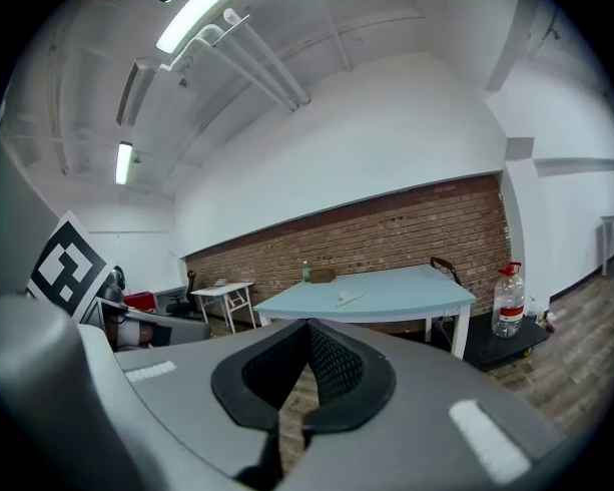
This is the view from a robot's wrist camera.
(1) From this vantage point, how far off is pixel (420, 339) (centimetres)?
Solution: 108 cm
(2) how far away is pixel (294, 144) from the camera in this shot
(Unit: centimetres)
Solution: 145 cm
(3) the depth at pixel (245, 228) (centimetres)?
Solution: 182 cm
